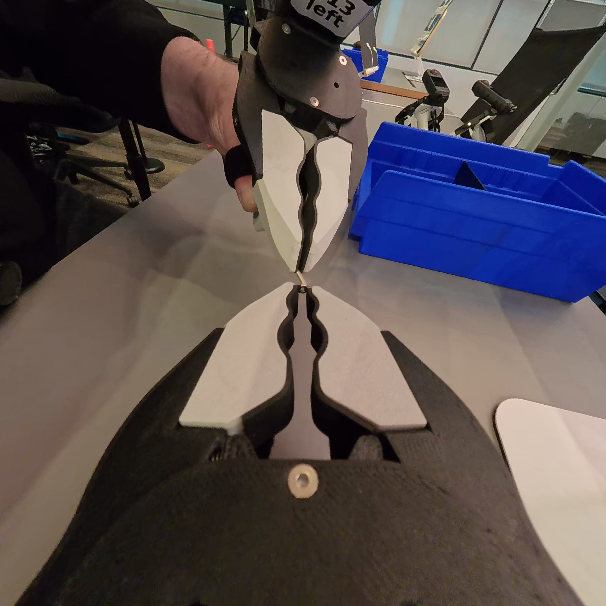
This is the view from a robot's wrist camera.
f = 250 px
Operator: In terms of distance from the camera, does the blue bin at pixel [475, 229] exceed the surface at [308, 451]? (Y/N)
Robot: Y
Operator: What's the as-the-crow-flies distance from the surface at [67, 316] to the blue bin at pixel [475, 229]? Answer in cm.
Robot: approximately 37.6 cm
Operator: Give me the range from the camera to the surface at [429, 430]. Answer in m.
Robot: approximately 0.064 m
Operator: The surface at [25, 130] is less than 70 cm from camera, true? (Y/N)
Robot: Y
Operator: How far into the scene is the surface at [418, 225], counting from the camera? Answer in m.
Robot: approximately 0.269 m
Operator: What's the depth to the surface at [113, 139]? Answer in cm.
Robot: approximately 214.7 cm
